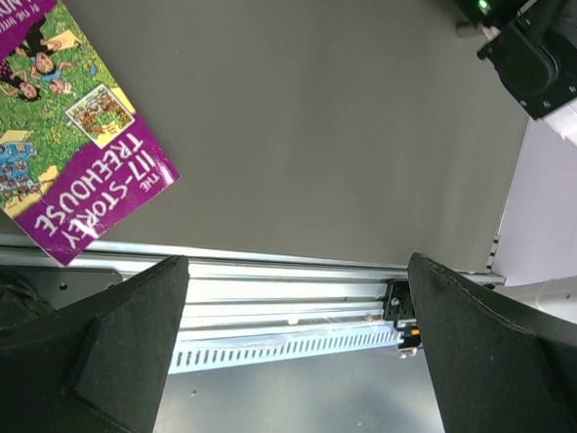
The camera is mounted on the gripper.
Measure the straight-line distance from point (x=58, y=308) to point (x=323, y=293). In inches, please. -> 12.8 inches
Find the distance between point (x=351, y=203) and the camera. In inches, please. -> 21.1 inches
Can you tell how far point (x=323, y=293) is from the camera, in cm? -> 53.9 centimeters
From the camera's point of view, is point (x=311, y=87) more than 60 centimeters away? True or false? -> false
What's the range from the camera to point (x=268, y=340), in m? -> 0.499 meters
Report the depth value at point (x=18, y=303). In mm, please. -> 232 millimeters
